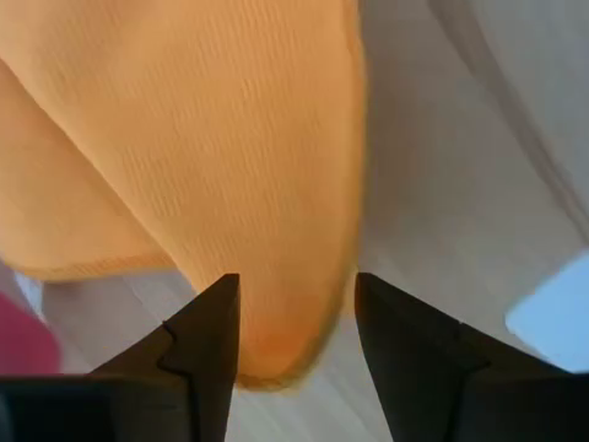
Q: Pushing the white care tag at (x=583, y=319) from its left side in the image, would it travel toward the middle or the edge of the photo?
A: the edge
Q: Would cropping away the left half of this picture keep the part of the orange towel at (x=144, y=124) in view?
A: no
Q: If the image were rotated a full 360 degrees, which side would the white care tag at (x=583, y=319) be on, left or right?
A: right
